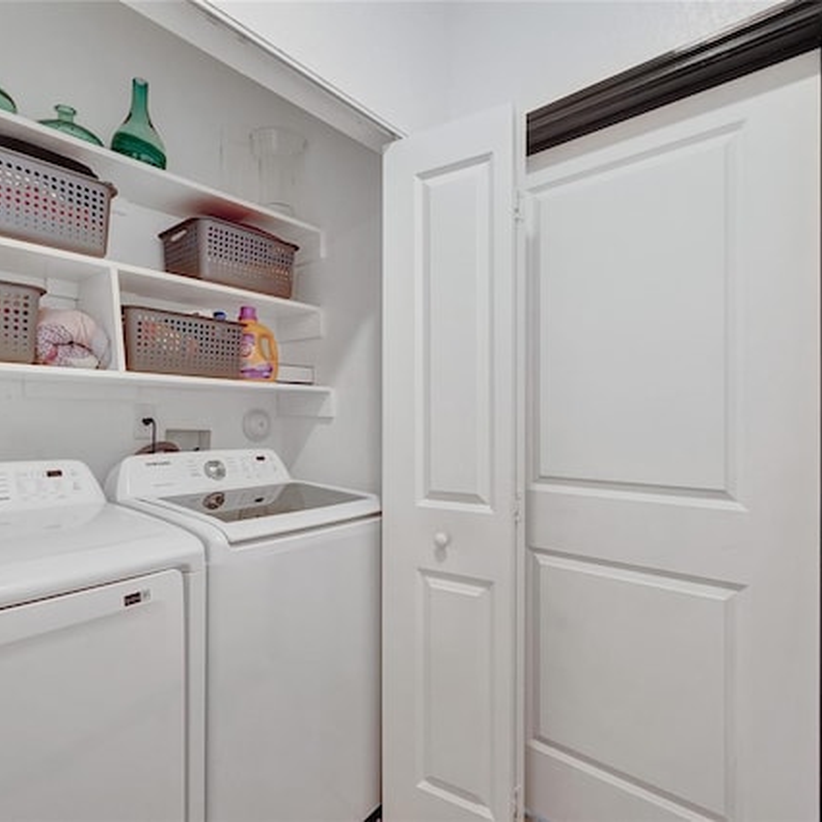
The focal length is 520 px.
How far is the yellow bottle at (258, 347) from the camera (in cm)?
193.2
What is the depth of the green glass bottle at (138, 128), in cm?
166.8
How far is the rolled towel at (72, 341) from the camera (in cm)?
148.7
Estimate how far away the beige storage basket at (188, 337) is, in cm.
168.9
